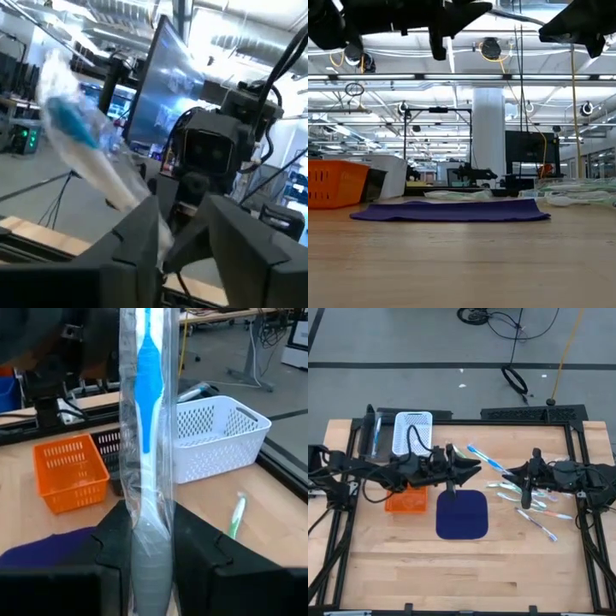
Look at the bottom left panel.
What's the camera's distance to the surface at (222,536)?
a) 76 mm
b) 49 mm
a
Check whether the distance from the camera to the surface at (242,352) is below 2900 mm.
a) No
b) Yes
a
The surface at (249,419) or the surface at (12,393), which one's closer?
a) the surface at (249,419)
b) the surface at (12,393)
a
Please compute the straight-line distance between the surface at (222,536) and the surface at (68,496).
a) 373 mm
b) 575 mm
a
